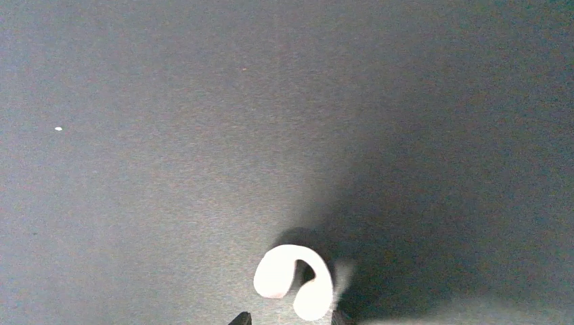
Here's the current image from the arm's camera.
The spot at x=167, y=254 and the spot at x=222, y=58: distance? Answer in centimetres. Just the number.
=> 9.1
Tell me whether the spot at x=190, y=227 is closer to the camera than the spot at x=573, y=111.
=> Nope
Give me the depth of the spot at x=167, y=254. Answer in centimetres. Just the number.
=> 13.5
